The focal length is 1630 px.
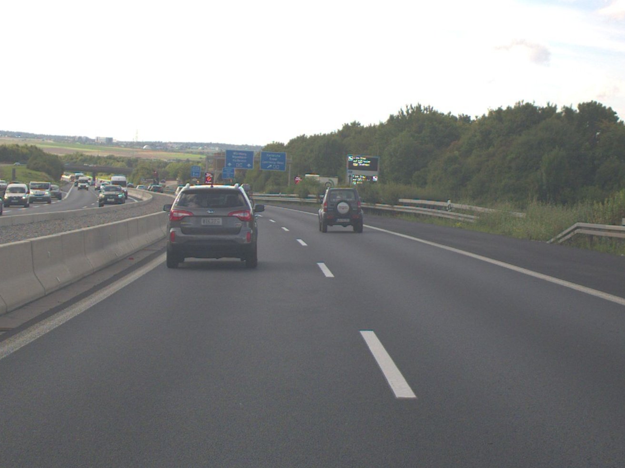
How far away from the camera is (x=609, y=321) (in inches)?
768

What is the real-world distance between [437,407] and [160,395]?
6.92ft

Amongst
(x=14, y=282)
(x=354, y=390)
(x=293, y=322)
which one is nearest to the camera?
(x=354, y=390)

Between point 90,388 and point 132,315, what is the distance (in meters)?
7.41

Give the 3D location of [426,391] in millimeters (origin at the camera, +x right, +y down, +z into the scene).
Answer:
(883, 1216, 12651)

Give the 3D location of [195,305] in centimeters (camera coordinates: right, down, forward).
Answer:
(-158, 96, 2209)

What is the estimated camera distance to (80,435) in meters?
10.3

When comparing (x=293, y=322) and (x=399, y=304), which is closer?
(x=293, y=322)

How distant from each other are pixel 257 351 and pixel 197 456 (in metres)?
6.03

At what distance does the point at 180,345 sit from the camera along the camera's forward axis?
1625cm

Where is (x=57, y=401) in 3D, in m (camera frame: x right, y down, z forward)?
(-1.85, 1.21, 11.83)

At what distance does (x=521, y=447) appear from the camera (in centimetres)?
1004

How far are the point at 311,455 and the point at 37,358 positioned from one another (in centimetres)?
598

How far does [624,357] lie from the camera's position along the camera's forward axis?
1537cm

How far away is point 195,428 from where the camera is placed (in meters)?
10.6

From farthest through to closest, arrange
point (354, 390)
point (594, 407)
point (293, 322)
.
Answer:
point (293, 322) > point (354, 390) > point (594, 407)

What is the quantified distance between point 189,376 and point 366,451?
393 cm

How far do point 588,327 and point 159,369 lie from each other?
6466 millimetres

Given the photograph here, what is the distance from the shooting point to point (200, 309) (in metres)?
21.3

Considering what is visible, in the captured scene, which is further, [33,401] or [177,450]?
[33,401]

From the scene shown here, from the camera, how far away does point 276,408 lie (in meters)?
11.7

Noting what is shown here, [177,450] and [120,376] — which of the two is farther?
[120,376]

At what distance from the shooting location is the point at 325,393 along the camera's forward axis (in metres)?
12.5
